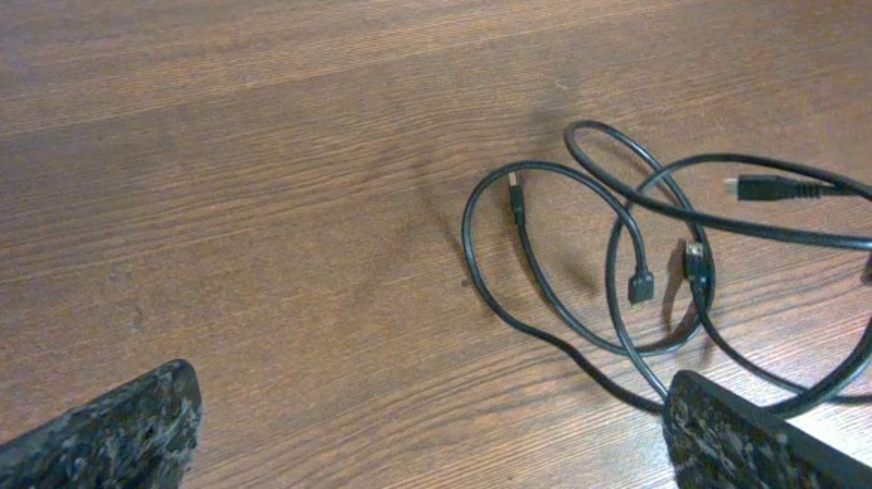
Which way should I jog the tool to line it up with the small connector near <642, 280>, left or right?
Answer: Right.
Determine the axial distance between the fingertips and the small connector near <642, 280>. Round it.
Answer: 22 centimeters.
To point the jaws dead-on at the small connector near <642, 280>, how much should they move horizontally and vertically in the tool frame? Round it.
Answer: Right 14 centimeters / down 12 centimeters.
